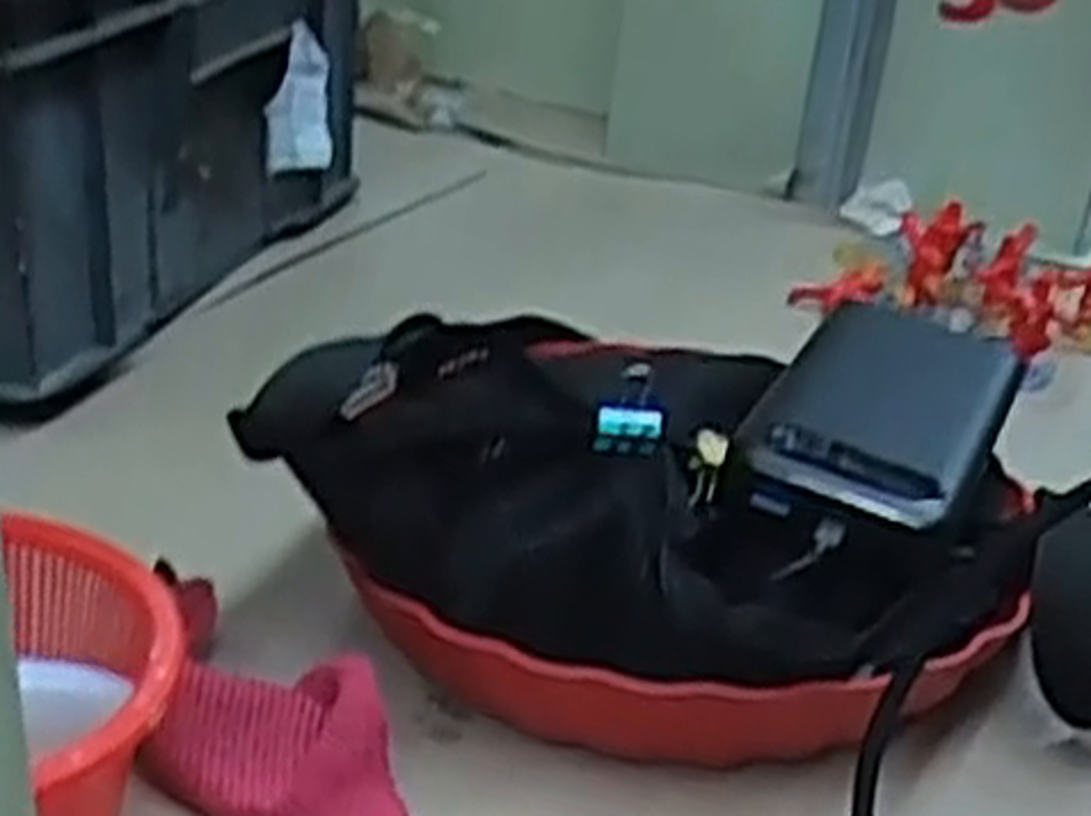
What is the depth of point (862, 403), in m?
0.561
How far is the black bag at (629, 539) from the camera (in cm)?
54.4
